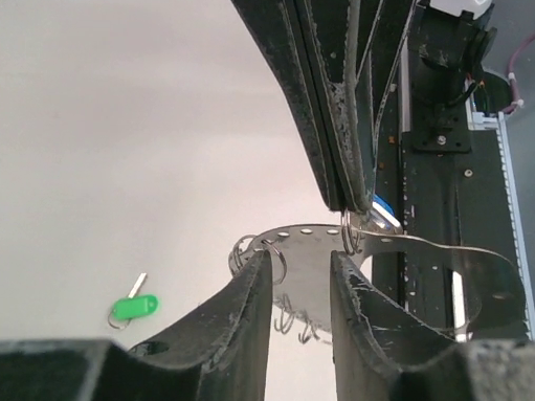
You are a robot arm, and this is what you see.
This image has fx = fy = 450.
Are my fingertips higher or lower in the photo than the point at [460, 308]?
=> higher
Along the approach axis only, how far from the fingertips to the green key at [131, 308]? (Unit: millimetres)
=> 136
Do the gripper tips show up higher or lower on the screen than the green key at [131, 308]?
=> higher
